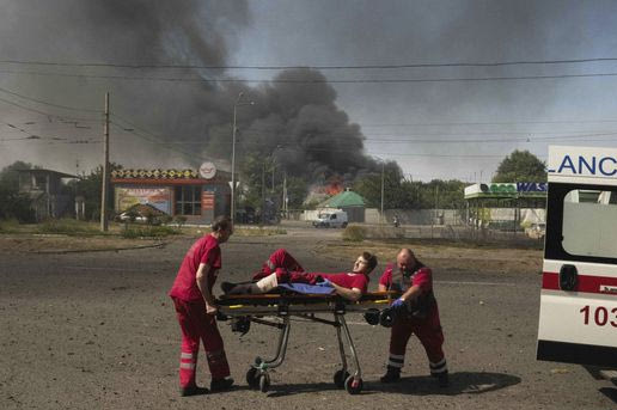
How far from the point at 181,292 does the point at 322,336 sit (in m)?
2.97

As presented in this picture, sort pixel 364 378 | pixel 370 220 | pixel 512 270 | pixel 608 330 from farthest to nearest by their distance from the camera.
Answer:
pixel 370 220, pixel 512 270, pixel 364 378, pixel 608 330

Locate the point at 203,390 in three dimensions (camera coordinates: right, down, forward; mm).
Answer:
(-914, 1620, 5315)

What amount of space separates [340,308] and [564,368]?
2.79 m

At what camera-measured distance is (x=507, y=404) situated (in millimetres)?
5051

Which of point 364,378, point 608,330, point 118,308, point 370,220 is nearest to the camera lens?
point 608,330

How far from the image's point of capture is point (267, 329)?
8.35 meters

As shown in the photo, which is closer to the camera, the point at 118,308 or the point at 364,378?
the point at 364,378

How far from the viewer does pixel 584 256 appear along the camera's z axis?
4.90m

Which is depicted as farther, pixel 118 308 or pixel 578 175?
pixel 118 308

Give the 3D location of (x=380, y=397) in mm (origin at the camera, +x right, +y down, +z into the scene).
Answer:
(624, 1661, 5250)

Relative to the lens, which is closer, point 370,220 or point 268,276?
point 268,276

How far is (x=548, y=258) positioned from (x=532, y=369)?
1927 millimetres

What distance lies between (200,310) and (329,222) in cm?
5480

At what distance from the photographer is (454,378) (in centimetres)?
596

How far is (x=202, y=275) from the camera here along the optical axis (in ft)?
17.0

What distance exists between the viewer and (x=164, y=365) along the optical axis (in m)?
6.20

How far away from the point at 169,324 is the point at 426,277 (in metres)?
4.22

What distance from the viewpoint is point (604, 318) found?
4.83 metres

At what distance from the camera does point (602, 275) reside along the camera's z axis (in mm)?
4843

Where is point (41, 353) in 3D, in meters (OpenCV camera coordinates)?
(-2.87, 1.60, 6.54)

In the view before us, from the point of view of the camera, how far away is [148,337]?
296 inches

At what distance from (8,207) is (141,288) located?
40.9m
